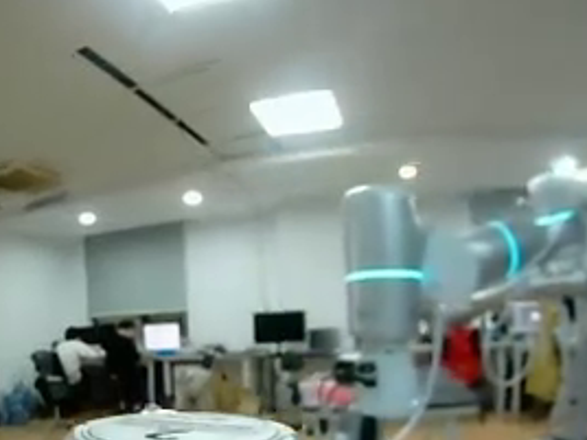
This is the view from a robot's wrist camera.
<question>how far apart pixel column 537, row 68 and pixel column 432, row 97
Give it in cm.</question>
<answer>Looks like 87.9 centimetres.</answer>
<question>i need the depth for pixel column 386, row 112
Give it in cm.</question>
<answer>The camera is 364.6 centimetres from pixel column 386, row 112.</answer>
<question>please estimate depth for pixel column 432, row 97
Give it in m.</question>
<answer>Looks like 3.408 metres.</answer>
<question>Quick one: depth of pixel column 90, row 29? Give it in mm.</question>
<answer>The depth is 2207 millimetres.</answer>
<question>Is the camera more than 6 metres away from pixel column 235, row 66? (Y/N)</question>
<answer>N</answer>
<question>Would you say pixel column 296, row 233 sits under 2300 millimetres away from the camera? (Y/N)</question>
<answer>N</answer>
